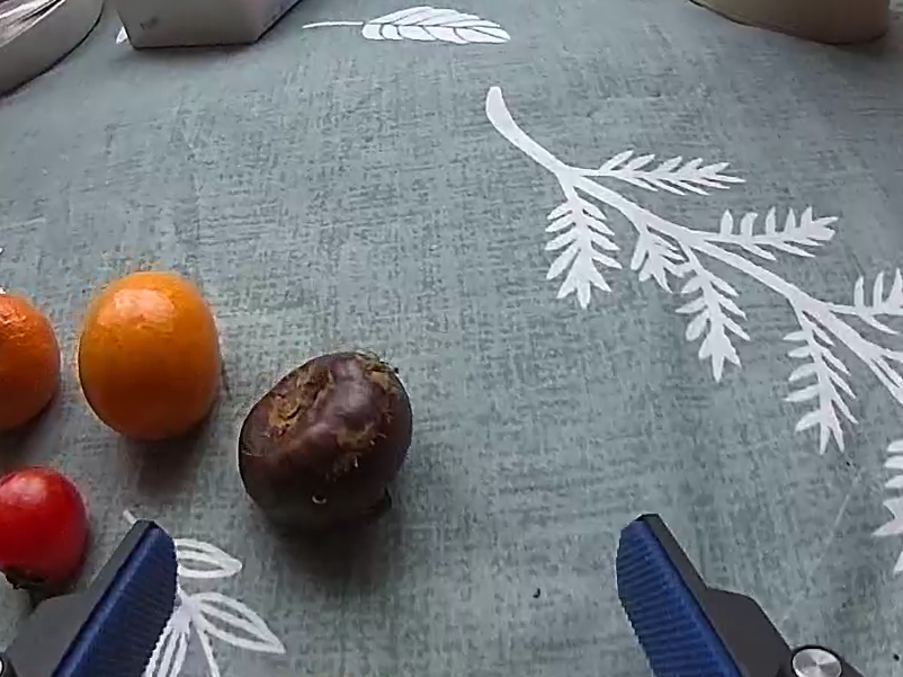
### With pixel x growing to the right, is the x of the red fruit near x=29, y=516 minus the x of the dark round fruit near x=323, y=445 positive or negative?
negative

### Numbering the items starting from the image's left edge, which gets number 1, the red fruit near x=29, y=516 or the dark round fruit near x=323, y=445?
the red fruit

